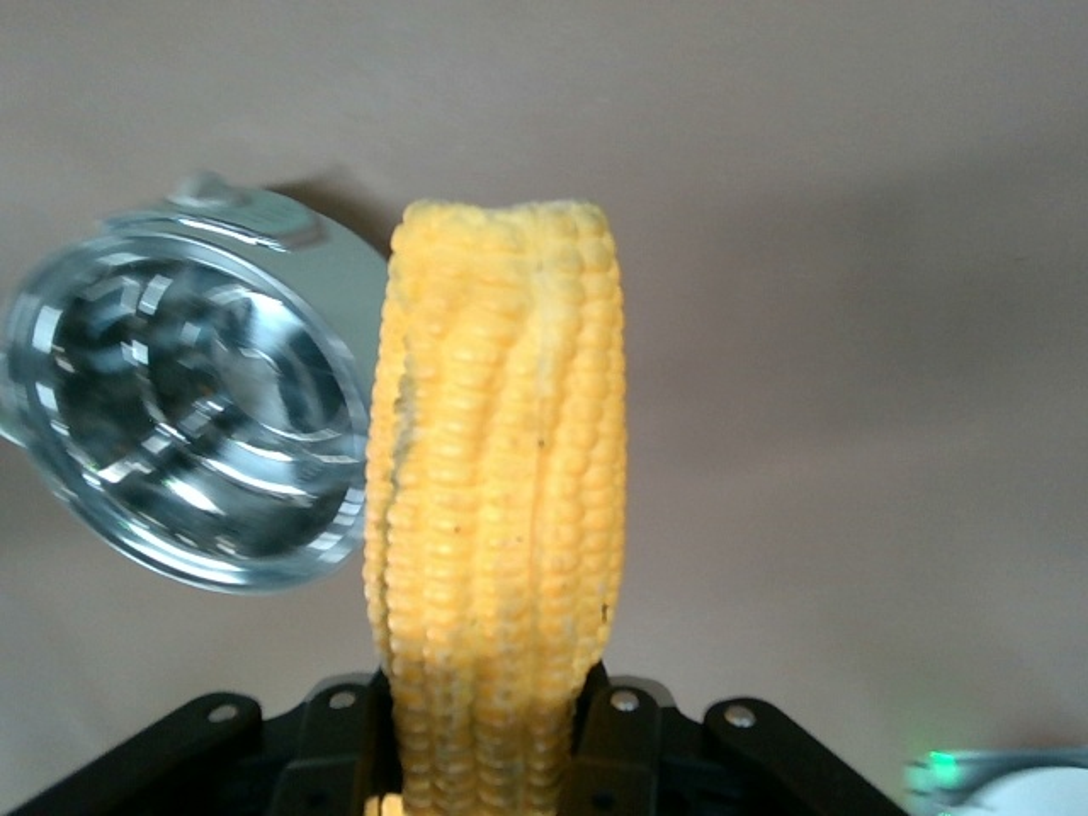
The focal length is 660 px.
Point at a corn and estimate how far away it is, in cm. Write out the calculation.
Pixel: (497, 451)
Endpoints: (368, 509), (624, 509)
Size in the image = 624 - 368 = 256 px
True size ≈ 4.6 cm
Depth = focal length × true size / size in the image = 660 × 4.6 / 256 = 11.9 cm
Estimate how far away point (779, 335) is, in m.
0.455
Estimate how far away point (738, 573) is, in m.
0.540
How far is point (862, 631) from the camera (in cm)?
54.7
